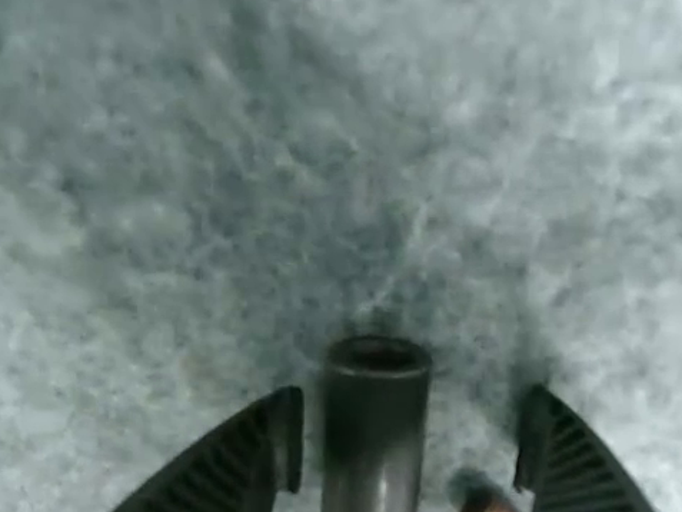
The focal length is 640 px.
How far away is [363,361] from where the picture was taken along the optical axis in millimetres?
108

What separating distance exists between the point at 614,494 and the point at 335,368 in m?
0.05

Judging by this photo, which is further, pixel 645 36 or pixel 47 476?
pixel 47 476

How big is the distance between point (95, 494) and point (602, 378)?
0.330 ft

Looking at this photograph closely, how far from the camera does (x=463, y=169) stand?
108 mm

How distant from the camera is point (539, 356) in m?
0.12

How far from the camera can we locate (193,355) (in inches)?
4.70

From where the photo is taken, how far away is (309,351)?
11.8cm

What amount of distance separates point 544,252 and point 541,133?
0.02 m

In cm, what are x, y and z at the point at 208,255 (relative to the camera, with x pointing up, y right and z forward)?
(0.0, -2.3, 11.4)

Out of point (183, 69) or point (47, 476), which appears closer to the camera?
point (183, 69)

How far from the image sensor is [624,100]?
10.4 centimetres

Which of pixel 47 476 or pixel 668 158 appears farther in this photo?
pixel 47 476

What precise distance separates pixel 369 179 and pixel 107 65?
4.6cm

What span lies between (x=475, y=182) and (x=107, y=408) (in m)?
0.08

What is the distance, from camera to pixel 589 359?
0.376 feet

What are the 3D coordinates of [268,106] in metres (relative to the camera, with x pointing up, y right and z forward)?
(0.024, -0.012, 0.108)

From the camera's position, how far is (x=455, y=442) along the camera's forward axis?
120mm

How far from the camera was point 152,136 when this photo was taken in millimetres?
110

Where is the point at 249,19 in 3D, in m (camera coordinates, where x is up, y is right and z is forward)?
(0.037, -0.014, 0.105)

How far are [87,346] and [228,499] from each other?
0.145 feet
